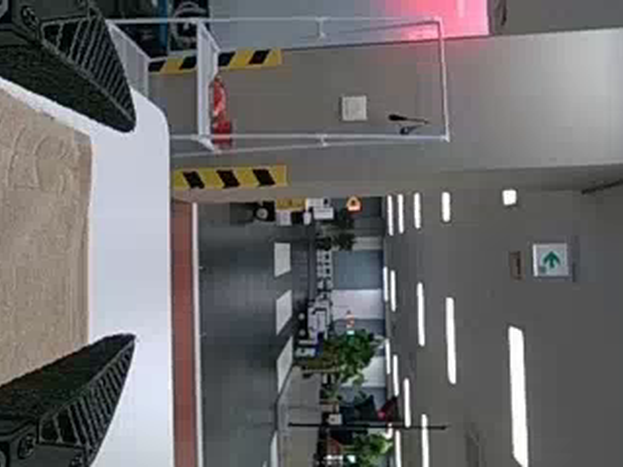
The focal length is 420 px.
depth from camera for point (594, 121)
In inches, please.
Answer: 81.1 in
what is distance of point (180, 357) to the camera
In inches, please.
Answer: 108.7 in
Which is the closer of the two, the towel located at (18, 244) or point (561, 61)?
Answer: The towel located at (18, 244)
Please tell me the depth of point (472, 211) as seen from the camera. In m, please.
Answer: 5.201 m
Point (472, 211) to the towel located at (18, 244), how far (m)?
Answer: 5.336 m
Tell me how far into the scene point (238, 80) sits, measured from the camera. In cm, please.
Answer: 222.0 cm
